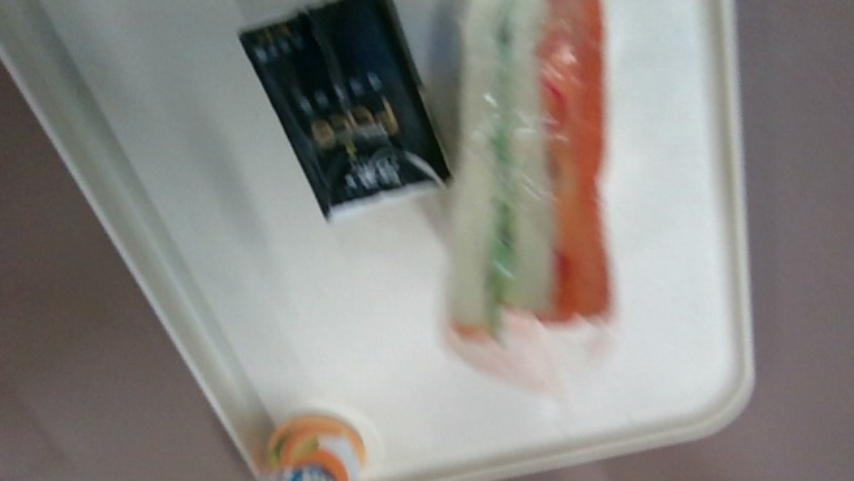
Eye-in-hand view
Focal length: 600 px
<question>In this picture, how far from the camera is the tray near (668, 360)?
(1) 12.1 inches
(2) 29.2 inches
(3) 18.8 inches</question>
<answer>1</answer>
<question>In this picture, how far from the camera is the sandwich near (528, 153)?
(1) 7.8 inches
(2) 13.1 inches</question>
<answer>1</answer>
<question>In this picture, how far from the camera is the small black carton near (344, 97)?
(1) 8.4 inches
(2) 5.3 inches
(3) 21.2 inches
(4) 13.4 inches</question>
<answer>1</answer>
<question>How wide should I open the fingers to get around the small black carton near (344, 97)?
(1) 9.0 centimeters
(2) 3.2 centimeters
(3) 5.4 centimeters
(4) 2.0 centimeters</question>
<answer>3</answer>
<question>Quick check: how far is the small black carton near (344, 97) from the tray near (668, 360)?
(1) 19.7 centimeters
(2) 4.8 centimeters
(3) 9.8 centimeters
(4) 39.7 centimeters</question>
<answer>1</answer>
